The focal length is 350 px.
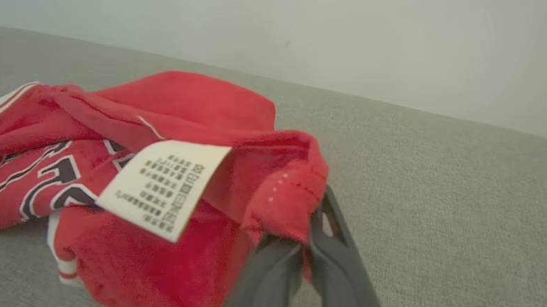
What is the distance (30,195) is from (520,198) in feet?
1.194

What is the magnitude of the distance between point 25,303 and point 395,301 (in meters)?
0.212

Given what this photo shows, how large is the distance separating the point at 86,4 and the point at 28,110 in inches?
23.95

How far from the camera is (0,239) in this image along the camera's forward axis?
0.774 feet

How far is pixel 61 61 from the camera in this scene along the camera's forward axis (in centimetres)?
46.1

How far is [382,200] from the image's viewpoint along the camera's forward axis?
0.267 meters

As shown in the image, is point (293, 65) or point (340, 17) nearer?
point (340, 17)

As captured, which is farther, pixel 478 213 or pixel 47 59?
pixel 47 59

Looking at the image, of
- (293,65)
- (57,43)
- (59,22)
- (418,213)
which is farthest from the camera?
(59,22)

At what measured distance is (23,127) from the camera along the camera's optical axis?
0.241 meters

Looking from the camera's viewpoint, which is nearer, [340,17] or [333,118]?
[333,118]

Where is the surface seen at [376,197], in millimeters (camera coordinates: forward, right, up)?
(269, 82, -36)

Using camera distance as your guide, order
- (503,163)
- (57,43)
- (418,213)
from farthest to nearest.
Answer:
(57,43) > (503,163) > (418,213)

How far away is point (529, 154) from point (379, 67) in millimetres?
296

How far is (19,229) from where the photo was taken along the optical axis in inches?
9.49

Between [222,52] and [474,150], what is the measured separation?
19.62 inches

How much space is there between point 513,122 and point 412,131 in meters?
0.317

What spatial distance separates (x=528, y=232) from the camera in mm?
249

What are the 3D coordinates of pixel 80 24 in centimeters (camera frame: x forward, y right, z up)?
(77.2, -40.4, 27.2)

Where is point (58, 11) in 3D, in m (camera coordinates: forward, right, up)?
(0.776, -0.453, 0.301)

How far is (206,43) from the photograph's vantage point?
68.6 cm

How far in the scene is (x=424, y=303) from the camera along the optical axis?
20.0 centimetres

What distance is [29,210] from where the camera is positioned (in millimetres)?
210
